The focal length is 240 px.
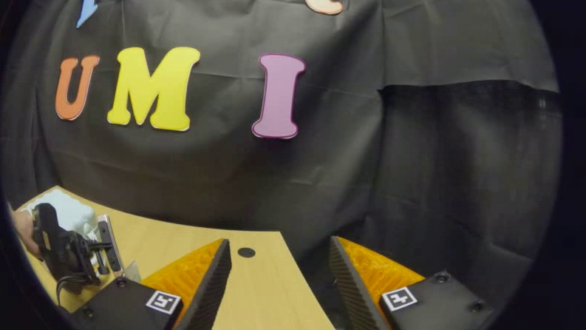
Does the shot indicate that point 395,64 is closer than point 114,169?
No

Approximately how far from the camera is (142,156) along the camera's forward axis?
2.142 feet

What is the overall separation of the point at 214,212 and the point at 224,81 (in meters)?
0.494

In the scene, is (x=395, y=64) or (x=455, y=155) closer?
(x=455, y=155)

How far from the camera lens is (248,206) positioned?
0.786 metres

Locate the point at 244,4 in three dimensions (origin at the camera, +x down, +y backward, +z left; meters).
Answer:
(-0.658, -0.648, 0.170)

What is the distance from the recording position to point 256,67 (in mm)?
680

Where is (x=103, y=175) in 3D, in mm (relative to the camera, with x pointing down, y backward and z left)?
(68, -637, 672)

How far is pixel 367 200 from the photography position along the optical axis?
36.80 inches

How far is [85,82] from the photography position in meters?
0.551

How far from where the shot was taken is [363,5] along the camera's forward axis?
78.0 centimetres

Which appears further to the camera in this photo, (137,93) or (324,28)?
(324,28)

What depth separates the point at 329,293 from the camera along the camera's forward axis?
102.8 cm

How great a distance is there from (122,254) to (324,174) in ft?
2.405

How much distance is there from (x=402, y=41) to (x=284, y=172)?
761 mm

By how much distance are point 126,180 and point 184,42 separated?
1.891 feet

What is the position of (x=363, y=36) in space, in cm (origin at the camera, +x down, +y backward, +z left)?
(-59.4, -80.6, -30.7)

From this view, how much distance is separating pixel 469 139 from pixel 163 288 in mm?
813

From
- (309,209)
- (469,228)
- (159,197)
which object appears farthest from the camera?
(309,209)

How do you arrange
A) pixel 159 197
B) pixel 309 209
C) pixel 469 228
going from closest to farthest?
pixel 469 228 → pixel 159 197 → pixel 309 209

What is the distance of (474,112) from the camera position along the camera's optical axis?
56.3cm

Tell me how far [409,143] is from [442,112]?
187 mm

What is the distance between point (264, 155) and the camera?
2.471 ft
